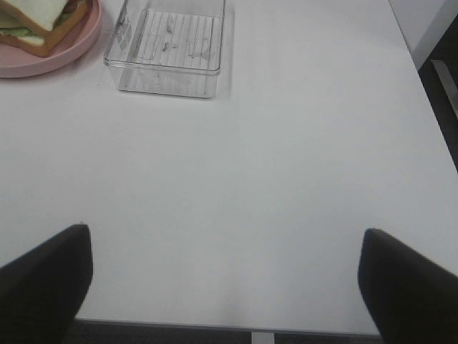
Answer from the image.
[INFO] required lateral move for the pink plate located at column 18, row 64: Left.
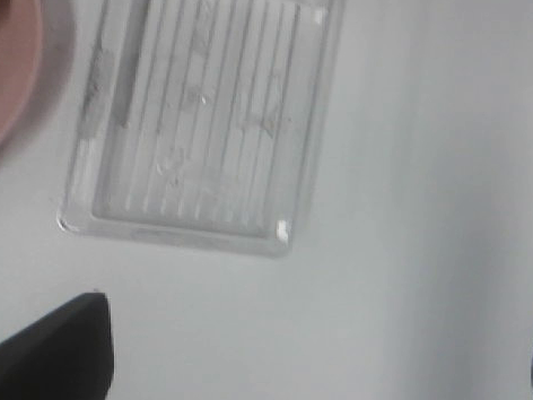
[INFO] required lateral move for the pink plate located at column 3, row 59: Left.
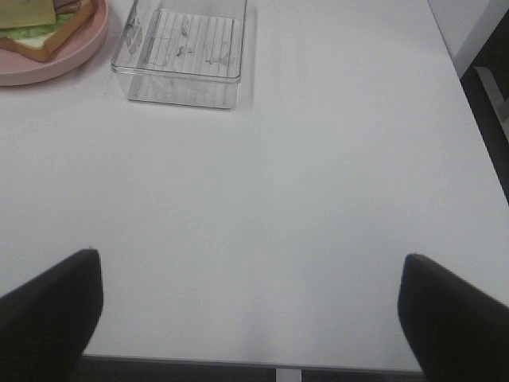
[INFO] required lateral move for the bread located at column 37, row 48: Left.
